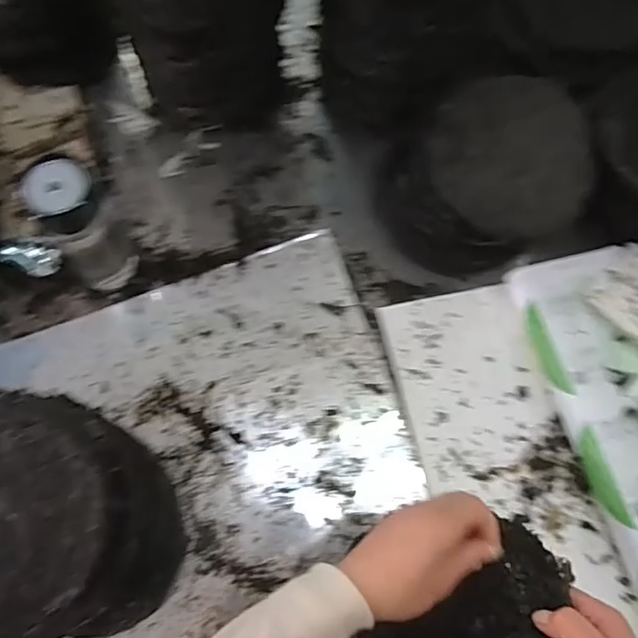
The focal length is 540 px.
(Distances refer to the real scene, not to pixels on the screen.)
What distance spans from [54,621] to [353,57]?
682mm

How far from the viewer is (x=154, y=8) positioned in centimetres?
62.1

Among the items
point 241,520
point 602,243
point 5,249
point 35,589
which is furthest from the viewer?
point 602,243

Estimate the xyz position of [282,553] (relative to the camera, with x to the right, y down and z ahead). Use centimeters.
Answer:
(-4.4, 27.6, 58.6)

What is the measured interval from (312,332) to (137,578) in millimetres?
357

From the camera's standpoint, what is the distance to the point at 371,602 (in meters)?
0.342

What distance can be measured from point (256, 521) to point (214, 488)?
0.063m

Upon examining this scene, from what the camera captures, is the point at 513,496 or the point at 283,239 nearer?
the point at 513,496

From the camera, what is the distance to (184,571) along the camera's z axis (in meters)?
0.566

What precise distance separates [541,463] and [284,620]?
0.442 meters

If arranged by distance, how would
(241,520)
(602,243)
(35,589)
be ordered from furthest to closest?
1. (602,243)
2. (241,520)
3. (35,589)

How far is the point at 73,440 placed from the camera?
423mm

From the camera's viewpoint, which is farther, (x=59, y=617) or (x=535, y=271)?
(x=535, y=271)

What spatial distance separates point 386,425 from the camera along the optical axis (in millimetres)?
653

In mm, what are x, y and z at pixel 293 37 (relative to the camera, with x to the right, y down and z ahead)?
(-43, -397, 855)

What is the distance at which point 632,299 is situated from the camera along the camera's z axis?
0.691 m

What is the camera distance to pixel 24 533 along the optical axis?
391 mm

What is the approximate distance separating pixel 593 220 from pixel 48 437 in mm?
669

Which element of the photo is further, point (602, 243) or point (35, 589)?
point (602, 243)

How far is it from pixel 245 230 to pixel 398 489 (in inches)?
15.39

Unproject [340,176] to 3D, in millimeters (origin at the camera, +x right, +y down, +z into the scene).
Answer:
(25, -184, 774)

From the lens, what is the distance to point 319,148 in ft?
2.596

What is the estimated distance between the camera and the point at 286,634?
316 millimetres
